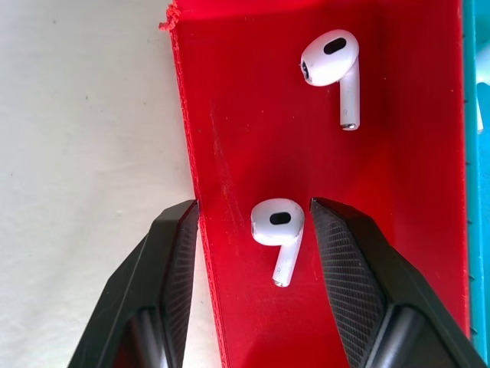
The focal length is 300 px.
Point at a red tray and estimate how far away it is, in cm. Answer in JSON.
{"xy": [266, 103], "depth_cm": 11.2}
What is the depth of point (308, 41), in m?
0.111
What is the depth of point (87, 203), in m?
0.113
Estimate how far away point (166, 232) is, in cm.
7.4
